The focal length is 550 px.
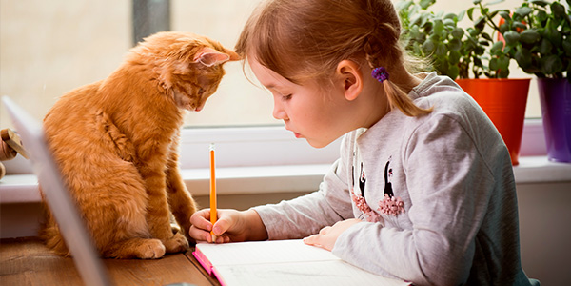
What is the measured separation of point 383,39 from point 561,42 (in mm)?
720

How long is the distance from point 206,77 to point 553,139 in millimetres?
1001

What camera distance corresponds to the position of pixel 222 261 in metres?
0.84

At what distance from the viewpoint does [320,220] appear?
1.08 meters

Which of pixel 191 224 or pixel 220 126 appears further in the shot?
pixel 220 126

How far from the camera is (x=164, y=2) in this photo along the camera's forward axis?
4.65 feet

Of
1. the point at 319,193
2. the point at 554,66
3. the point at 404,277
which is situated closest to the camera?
the point at 404,277

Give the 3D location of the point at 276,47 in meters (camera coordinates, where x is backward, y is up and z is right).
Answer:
(-0.88, 0.15, -0.01)

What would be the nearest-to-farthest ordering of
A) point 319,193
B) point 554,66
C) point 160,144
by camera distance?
1. point 160,144
2. point 319,193
3. point 554,66

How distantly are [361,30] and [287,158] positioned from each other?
2.32ft

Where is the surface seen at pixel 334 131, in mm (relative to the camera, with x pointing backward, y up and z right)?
(-938, 20, 83)

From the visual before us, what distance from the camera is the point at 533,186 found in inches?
58.9

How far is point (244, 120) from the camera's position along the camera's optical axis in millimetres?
1531

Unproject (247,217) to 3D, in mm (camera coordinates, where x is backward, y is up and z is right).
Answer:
(-1024, -139, -70)

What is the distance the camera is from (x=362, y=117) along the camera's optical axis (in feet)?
3.06

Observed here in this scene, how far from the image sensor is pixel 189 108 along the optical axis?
1.02m

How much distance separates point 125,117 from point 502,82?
3.07 ft

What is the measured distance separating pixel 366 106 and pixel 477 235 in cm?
27

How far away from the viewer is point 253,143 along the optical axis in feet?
4.92

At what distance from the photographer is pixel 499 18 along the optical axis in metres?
1.59

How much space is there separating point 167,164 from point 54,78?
52cm

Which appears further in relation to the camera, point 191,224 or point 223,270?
point 191,224

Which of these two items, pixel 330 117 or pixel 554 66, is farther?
pixel 554 66
